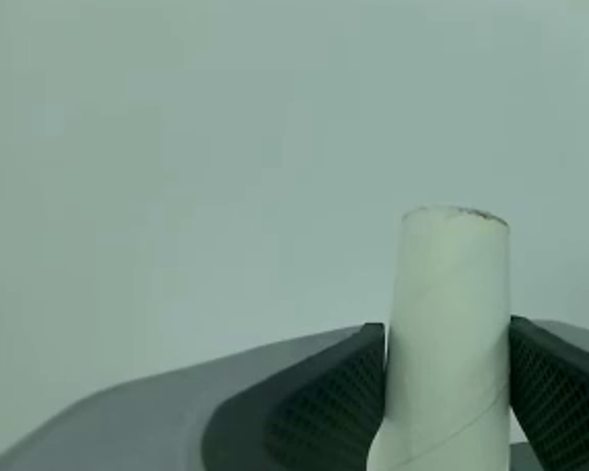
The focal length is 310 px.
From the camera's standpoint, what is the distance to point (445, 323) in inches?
3.87

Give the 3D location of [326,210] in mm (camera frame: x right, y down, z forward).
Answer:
(24, -19, 243)

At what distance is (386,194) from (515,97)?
172 mm

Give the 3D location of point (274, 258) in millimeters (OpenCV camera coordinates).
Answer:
(-14, 17, 244)

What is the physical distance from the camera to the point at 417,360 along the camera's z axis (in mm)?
104

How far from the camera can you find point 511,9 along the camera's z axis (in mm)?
250

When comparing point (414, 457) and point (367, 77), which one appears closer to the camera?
point (414, 457)

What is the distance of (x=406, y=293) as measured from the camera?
4.26 inches

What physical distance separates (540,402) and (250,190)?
9.04 inches

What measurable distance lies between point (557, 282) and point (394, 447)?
0.655 feet

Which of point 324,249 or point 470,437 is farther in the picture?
point 324,249

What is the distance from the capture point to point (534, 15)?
0.243 metres

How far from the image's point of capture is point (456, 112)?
23.7cm

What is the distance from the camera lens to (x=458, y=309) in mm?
97

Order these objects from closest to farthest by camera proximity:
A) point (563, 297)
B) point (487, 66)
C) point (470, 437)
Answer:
point (470, 437) → point (563, 297) → point (487, 66)

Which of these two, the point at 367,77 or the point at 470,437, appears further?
the point at 367,77

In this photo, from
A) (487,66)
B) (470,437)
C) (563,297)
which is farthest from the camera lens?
(487,66)

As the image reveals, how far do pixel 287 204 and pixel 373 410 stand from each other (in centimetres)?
16.7

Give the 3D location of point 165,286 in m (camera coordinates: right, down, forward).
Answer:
(-0.098, 0.040, 0.255)

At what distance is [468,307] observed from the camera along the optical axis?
0.096 meters

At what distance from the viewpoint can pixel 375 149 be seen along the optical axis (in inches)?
9.62

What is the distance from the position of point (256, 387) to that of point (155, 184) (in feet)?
0.763

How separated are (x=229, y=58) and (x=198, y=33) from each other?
0.054m
